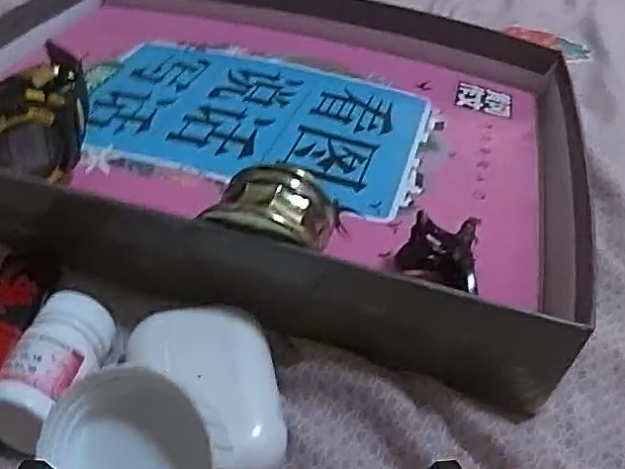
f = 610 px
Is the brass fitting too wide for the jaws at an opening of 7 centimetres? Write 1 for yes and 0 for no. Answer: 0
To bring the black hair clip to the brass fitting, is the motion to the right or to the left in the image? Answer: left
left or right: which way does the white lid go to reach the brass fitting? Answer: right
